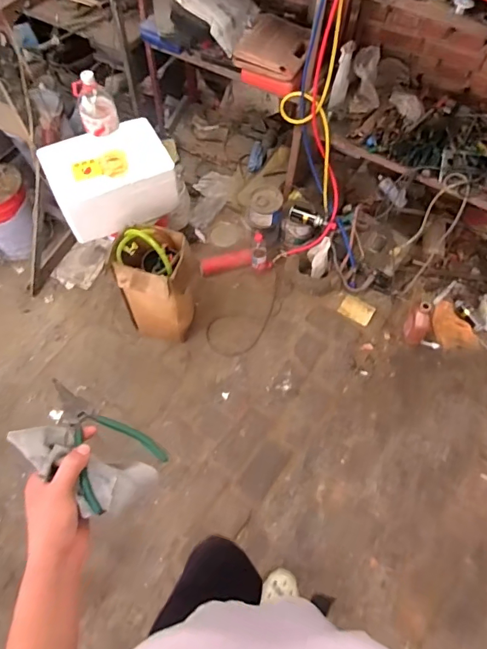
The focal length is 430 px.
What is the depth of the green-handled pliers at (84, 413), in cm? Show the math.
Edge pixels: (53, 379), (102, 514)
Real size across the line of sight: about 16.2 cm
Size in pixels = sqrt((102 - 53)^2 + (514 - 379)^2) = 144 px
Depth = focal length * real size / size in pixels = 430 * 16.2 / 144 = 48.4 cm
